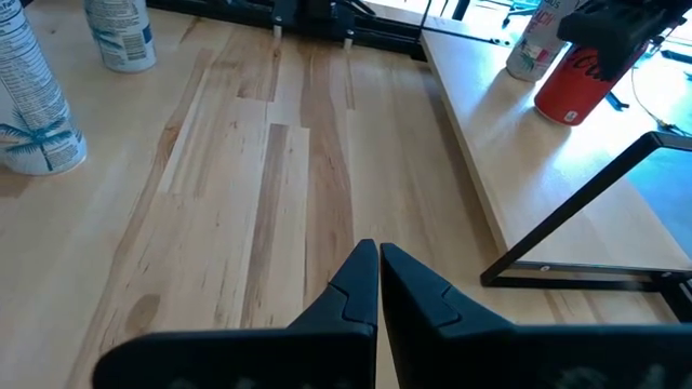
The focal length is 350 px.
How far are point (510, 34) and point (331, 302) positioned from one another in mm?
680

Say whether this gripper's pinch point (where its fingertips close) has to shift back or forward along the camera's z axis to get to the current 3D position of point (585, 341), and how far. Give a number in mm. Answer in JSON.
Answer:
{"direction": "back", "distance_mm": 74}

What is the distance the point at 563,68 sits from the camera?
411 millimetres

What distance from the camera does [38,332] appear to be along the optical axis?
21.9cm

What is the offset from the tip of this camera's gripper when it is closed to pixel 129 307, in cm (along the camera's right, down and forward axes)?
(-16.5, 5.8, 13.1)

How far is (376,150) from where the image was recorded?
404mm

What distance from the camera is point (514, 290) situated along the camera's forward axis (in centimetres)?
32.0

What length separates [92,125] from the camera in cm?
33.5

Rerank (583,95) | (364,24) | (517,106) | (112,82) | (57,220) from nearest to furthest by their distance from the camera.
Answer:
(57,220) → (112,82) → (583,95) → (517,106) → (364,24)

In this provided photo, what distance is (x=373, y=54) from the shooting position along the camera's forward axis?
0.553 m

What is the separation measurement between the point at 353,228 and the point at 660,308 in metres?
0.312

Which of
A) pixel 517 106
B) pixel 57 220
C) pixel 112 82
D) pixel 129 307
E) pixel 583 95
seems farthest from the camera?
pixel 517 106

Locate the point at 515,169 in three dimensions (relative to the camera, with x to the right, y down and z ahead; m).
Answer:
(0.168, -0.028, 0.363)

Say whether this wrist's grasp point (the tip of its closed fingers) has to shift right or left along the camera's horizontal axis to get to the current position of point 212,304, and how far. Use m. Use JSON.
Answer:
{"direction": "left", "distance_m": 0.113}

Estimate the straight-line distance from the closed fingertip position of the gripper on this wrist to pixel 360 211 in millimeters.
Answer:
232

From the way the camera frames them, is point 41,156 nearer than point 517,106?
Yes

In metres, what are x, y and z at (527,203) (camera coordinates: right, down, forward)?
(0.164, 0.007, 0.332)

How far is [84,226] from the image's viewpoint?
0.886ft

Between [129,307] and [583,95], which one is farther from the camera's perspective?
[583,95]

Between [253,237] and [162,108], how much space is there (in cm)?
19.0

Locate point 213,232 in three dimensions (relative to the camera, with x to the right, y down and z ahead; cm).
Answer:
(-11.6, 3.1, 29.1)

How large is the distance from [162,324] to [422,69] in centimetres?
49.1

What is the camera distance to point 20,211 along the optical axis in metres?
0.266

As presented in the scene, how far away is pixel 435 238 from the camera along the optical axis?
1.114 ft

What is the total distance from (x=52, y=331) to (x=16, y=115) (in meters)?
0.153

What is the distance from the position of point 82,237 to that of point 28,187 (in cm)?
7.0
